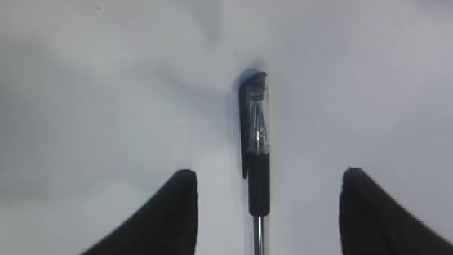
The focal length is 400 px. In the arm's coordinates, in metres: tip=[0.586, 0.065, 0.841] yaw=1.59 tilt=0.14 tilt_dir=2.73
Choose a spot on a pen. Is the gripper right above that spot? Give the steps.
Pen: pixel (253, 89)
Going straight down, the gripper lands at: (259, 131)
Error right in the picture ≈ -0.002 m
Error up in the picture ≈ 0.019 m
Picture right, in the arm's axes = (cos(yaw), sin(yaw)) = (cos(1.59), sin(1.59)) = (-0.019, 1.000)
Picture up, in the arm's axes = (-sin(yaw), cos(yaw)) = (-1.000, -0.019)
Move = error right × picture right + error up × picture up = -0.002 × (-0.019, 1.000) + 0.019 × (-1.000, -0.019) = (-0.019, -0.002) m
New position = tip + move = (0.586, 0.065) + (-0.019, -0.002) = (0.567, 0.063) m
Length of the move = √((-0.019)² + (-0.002)²) = 0.019 m
Lined up (within 0.02 m)? 0.019 < 0.02, so yes
